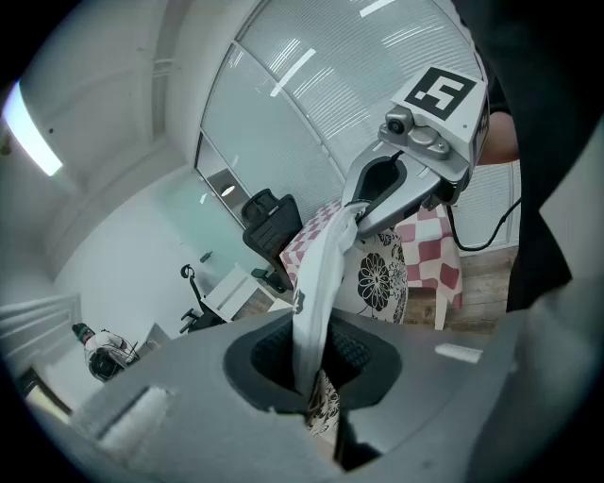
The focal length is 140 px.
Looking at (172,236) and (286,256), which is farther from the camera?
(172,236)

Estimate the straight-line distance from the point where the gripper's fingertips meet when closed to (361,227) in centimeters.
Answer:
8.5

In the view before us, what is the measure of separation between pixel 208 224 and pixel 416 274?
2612 mm

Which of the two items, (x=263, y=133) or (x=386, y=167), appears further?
(x=263, y=133)

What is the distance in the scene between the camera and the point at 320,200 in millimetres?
1195

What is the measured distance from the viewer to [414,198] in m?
0.105

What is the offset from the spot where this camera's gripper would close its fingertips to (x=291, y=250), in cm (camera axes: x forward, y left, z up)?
(72.1, 8.3, -1.4)

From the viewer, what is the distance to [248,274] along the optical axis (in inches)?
40.26

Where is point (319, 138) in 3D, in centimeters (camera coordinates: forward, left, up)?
(85.1, -10.7, 69.5)

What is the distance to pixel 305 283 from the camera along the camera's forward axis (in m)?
0.093

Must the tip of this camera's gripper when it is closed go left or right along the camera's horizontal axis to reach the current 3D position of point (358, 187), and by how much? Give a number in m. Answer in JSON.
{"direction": "right", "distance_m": 0.054}

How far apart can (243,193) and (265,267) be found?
1728 millimetres

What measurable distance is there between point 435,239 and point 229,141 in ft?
5.975

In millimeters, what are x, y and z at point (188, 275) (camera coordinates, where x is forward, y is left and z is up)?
(1538, 1522, -487)

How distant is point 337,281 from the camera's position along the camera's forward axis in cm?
9.2

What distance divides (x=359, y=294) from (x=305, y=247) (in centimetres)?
60.6

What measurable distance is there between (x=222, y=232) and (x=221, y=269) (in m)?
0.623

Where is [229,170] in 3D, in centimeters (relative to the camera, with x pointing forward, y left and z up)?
(155.6, 92.5, 86.4)

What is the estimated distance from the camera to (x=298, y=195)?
128.1cm

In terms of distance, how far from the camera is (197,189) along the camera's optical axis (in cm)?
201.1

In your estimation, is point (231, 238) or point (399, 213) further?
point (231, 238)

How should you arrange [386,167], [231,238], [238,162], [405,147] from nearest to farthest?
[405,147]
[386,167]
[238,162]
[231,238]

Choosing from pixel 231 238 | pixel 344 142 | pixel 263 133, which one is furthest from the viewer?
pixel 231 238

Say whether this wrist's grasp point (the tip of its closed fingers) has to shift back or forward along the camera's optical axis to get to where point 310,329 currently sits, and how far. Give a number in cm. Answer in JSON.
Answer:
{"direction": "back", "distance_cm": 3.8}

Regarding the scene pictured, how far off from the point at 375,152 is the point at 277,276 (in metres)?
1.290

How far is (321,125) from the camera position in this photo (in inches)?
31.26

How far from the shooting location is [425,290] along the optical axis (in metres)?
0.820
